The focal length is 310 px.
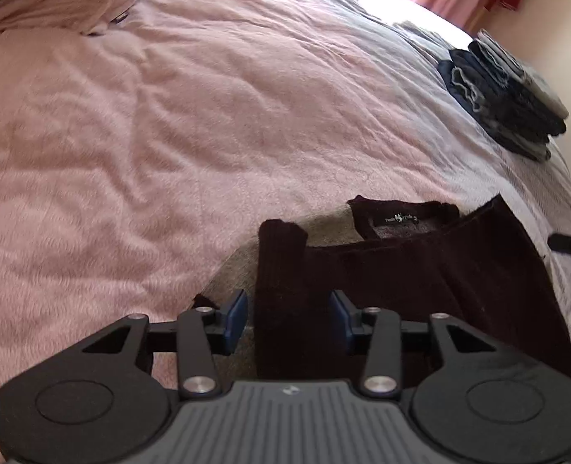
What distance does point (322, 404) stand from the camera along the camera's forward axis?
0.186 feet

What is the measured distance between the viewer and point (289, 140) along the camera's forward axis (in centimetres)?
31.5

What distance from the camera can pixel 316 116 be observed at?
1.120ft

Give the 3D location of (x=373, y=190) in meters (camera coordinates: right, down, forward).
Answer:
(0.091, -0.043, 0.312)

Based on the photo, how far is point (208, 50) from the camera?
0.334m

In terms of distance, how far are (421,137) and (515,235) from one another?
19.3cm

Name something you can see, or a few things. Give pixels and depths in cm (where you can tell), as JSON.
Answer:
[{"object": "dark maroon sleeve", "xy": [281, 289]}, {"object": "pink bedspread", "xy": [154, 133], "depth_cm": 26.6}, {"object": "sweater", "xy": [435, 272]}]

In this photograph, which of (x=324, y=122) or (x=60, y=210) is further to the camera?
(x=324, y=122)

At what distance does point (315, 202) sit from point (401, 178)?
0.133m

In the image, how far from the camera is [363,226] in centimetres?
24.8

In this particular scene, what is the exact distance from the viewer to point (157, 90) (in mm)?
290

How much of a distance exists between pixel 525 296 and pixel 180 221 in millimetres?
346

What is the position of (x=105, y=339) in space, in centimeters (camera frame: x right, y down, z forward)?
(-5.5, 3.3, 7.9)

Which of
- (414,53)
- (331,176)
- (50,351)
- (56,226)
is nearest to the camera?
(50,351)

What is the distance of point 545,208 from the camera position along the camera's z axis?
455 mm

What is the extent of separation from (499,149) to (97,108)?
64.6cm

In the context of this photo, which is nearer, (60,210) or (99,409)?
(99,409)

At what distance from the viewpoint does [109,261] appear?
196 mm
